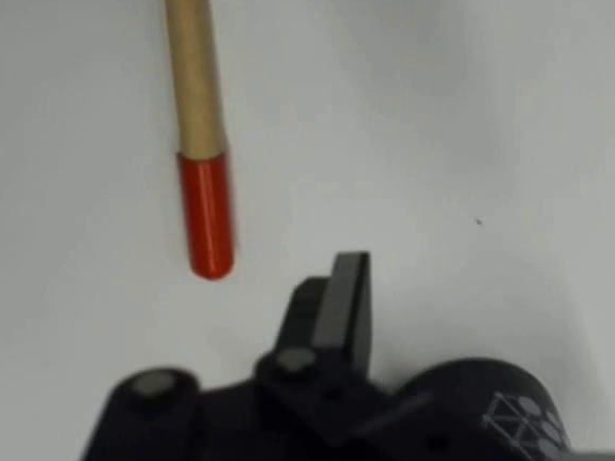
**Question:** Is the marker near (191, 74) out past 50 centimetres from the camera? Write 1 for yes and 0 for no.
**Answer:** 0

**Question:** Looking at this photo, what's the depth of the point at (5, 302) (centimetres)? No need to be exact. Don't use digits.
**Answer:** thirty-one centimetres

**Question:** Which has more distance from the camera: the point at (311, 12) or the point at (5, 347)?
**Answer:** the point at (5, 347)

**Question:** I'd like the distance from the camera to the point at (20, 240). In centimetres, please. No need to be exact. Don't use digits.
**Answer:** thirty centimetres

**Question:** Find the distance between the point at (458, 104) and the marker near (191, 74). In centimetres, please. No need to be exact. Don't use digits.
**Answer:** nine centimetres

**Question:** For this image, determine the depth of the point at (498, 183). In centimetres, please. No need to be exact. Don't use digits.
**Answer:** twenty-nine centimetres

**Question:** Tell me how far into the scene the point at (258, 236) sits, measured from the camera. In centimetres, please. No need to be exact. Don't use digits.
**Answer:** thirty centimetres

**Question:** What's the depth of the point at (458, 104) in this frame (centimetres)? No need to be exact. Don't use digits.
**Answer:** twenty-eight centimetres

